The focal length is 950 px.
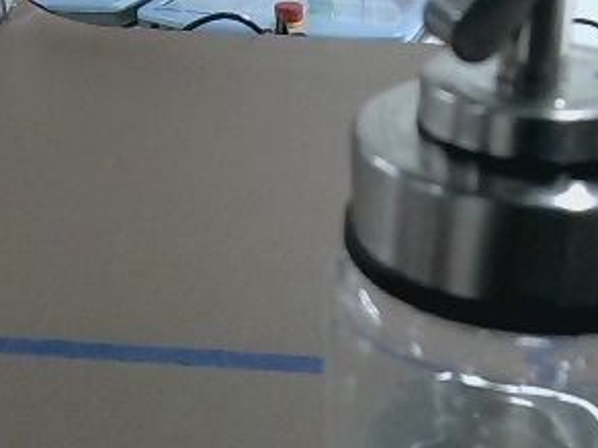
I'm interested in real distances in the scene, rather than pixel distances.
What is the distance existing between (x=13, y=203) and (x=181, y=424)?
0.639 ft

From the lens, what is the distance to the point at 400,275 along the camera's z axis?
119 mm

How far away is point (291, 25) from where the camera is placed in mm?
965

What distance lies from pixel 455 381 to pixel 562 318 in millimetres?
17

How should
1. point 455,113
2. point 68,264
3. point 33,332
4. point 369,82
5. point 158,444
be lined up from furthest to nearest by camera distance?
point 369,82, point 68,264, point 33,332, point 158,444, point 455,113

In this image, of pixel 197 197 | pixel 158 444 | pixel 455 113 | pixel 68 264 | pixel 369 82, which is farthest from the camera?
pixel 369 82

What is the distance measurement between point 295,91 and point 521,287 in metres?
0.512

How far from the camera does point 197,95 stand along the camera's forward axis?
1.999 feet

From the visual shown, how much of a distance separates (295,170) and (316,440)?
215 millimetres

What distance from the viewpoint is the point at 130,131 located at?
1.824 ft

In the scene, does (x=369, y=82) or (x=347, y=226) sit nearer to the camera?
(x=347, y=226)

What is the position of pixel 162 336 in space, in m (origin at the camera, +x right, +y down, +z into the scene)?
(-0.053, 0.044, 0.375)

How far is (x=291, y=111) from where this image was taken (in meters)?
0.584

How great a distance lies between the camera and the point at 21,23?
720 mm

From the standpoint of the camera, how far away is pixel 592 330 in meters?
0.113

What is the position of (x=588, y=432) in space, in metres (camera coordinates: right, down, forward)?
(0.039, 0.028, 0.123)

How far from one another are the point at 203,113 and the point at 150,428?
0.289 meters

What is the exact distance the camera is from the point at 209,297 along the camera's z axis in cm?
39.8

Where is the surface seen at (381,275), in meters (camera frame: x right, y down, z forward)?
(0.011, 0.007, 0.121)

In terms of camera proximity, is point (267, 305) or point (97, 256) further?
point (97, 256)

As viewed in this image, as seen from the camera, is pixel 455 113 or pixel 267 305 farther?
pixel 267 305

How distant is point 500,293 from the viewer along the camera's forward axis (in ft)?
0.366

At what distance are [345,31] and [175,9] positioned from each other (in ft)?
0.633
